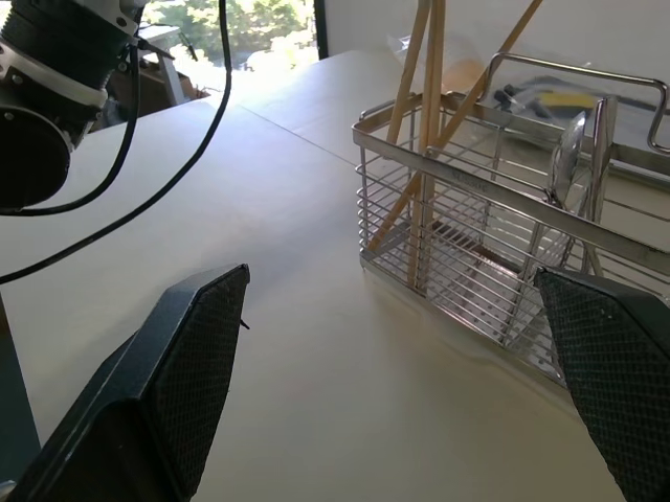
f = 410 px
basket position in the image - (493, 199)
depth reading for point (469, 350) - 305 mm
